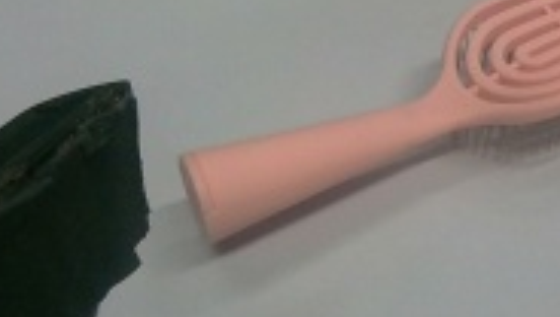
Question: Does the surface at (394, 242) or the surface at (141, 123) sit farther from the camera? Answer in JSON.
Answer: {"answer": "surface at (141, 123)"}

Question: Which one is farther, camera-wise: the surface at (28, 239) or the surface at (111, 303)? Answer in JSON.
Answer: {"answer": "surface at (111, 303)"}

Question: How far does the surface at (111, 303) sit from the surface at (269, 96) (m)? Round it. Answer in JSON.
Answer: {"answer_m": 0.11}

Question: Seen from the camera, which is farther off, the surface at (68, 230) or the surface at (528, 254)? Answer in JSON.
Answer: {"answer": "surface at (528, 254)"}

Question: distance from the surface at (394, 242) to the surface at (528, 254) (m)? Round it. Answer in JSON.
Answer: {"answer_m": 0.05}

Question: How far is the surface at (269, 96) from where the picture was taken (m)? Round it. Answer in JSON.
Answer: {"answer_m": 0.30}

